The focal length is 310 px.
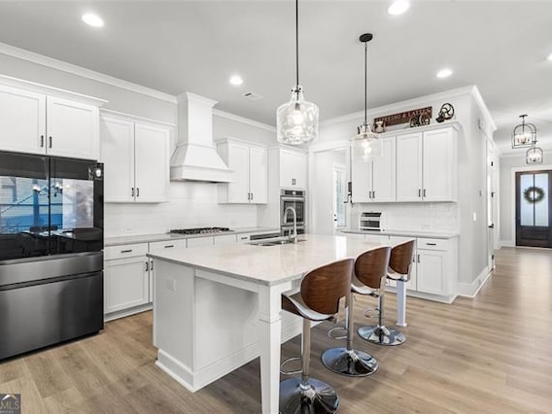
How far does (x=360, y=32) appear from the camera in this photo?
294 centimetres

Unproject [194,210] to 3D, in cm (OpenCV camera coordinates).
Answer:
(-130, 5, 490)

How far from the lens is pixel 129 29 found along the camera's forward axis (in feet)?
9.30

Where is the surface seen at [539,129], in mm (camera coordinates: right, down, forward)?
(5679, -1664, 6722)

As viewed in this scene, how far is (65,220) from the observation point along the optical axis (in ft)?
9.34

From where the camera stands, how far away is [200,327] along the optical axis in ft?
7.14

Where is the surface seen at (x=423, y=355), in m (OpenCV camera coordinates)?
(1.27, 1.28, 2.68)

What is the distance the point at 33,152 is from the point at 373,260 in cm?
310

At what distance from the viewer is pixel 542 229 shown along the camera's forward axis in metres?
9.09

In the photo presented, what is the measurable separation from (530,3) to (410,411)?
324cm

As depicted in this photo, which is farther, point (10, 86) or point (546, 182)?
point (546, 182)

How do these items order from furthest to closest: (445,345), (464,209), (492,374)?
(464,209)
(445,345)
(492,374)

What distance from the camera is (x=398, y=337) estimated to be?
2975 mm

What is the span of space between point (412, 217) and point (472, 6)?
2.95 m

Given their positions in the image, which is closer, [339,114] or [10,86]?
[10,86]

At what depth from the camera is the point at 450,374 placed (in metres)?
2.37

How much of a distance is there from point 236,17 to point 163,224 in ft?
9.61

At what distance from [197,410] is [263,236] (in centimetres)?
356

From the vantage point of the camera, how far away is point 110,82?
12.7ft

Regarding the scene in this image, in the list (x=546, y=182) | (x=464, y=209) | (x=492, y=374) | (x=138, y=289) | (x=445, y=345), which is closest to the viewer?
(x=492, y=374)

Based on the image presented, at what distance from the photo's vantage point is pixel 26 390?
2.15 metres

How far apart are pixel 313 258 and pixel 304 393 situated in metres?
0.89

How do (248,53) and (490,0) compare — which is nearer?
(490,0)
